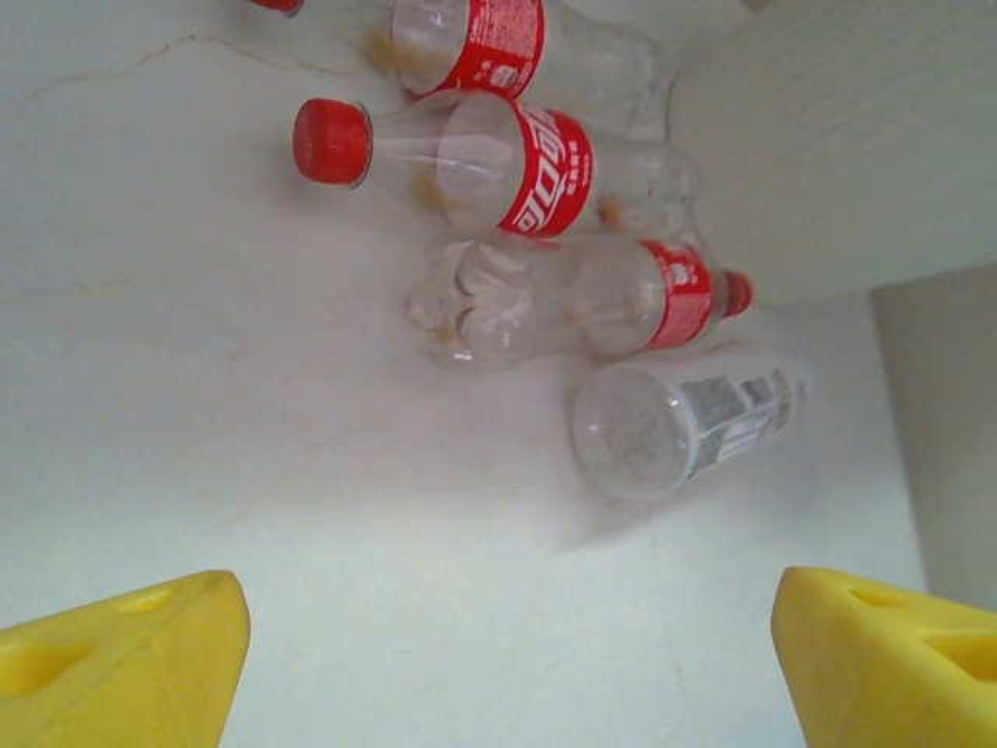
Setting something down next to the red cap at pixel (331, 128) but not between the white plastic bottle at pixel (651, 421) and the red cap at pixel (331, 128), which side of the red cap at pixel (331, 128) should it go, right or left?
left
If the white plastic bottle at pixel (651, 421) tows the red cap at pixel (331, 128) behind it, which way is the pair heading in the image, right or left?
right
